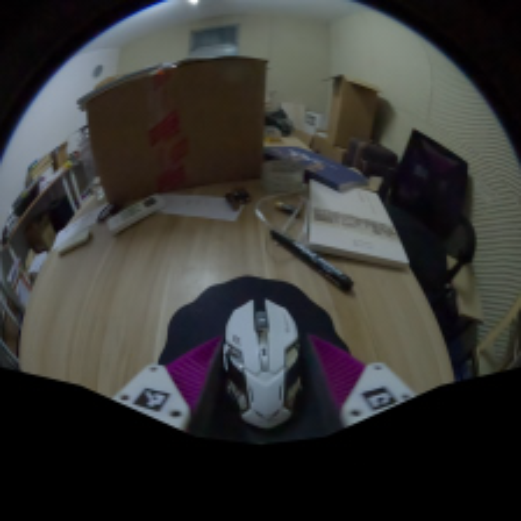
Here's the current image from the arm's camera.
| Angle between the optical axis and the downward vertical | 44 deg |
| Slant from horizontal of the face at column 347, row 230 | 2 deg |
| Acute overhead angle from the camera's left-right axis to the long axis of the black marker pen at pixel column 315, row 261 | 48 deg |
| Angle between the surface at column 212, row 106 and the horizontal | 89 deg |
